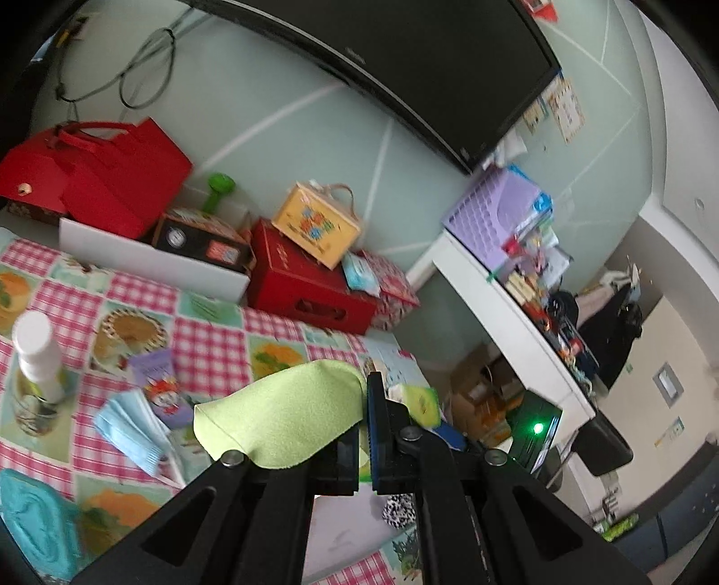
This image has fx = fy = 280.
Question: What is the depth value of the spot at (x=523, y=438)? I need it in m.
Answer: 0.15 metres

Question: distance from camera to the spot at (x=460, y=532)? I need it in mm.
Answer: 37 millimetres

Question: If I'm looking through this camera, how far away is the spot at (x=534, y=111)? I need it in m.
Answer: 0.67 metres

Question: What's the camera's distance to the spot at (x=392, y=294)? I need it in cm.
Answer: 81 centimetres

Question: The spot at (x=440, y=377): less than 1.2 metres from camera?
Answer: Nope

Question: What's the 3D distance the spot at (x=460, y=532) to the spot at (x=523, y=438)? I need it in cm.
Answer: 16 centimetres

